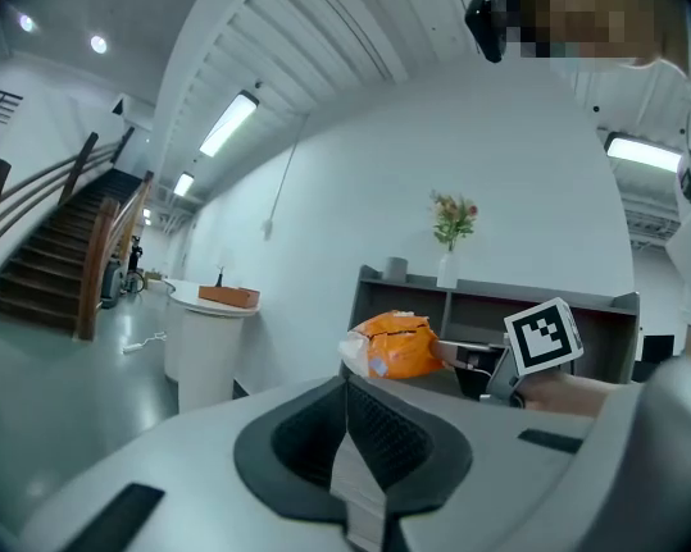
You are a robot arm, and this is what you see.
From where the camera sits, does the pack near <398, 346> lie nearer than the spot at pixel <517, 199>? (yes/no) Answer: Yes
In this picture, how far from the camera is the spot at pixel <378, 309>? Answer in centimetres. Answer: 76.8
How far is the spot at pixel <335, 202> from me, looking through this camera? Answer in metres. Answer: 1.074
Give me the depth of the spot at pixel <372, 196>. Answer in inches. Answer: 36.3
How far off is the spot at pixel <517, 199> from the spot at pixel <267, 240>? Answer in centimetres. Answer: 153.1
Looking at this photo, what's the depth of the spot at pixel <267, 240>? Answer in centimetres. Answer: 144.3
